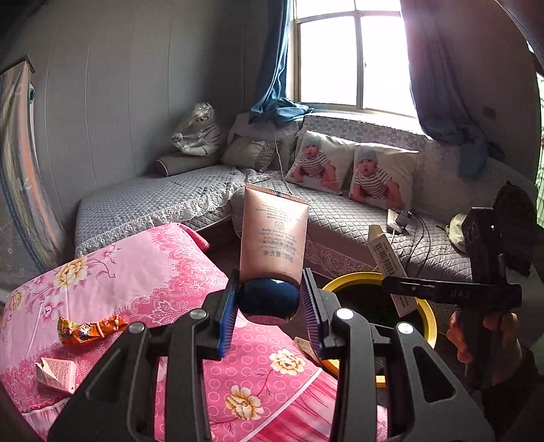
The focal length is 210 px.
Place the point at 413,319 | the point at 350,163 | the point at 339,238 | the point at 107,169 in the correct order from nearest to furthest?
the point at 413,319
the point at 339,238
the point at 350,163
the point at 107,169

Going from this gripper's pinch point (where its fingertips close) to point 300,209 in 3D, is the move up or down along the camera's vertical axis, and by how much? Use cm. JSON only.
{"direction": "up", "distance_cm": 4.2}

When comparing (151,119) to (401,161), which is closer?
(401,161)

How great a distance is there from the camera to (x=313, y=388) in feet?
0.67

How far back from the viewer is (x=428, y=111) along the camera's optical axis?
3.054 ft

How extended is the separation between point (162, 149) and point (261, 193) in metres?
1.98

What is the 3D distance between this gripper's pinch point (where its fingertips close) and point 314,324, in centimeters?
5.6

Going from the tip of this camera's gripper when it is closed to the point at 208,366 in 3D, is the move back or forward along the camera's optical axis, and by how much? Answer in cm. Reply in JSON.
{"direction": "forward", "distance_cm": 9.8}

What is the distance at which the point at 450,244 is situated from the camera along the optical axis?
69.1 centimetres

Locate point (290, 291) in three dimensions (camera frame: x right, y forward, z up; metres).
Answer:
(0.010, 0.104, -0.036)

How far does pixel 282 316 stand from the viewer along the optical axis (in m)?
0.10

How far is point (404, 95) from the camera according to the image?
1253 mm

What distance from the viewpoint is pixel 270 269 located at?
0.10m

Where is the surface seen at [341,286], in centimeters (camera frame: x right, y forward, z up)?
(15.1, 42.4, -14.2)

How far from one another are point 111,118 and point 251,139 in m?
1.27

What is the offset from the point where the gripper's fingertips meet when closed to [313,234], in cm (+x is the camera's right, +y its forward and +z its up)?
(18.1, 76.2, -2.4)

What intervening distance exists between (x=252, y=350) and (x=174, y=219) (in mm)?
893

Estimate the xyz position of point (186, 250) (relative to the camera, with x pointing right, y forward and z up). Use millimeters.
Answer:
(-208, 476, -70)

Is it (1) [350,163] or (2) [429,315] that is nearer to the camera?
(2) [429,315]

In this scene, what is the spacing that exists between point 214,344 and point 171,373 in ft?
0.07

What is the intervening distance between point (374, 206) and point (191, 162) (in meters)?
1.46

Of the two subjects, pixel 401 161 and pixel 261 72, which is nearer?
pixel 401 161

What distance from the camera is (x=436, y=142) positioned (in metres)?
0.93

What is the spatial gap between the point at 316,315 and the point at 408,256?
30.50 inches

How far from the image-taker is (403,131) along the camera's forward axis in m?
1.07

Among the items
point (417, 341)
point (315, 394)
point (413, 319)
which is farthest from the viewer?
point (413, 319)

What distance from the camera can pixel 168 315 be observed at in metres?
0.30
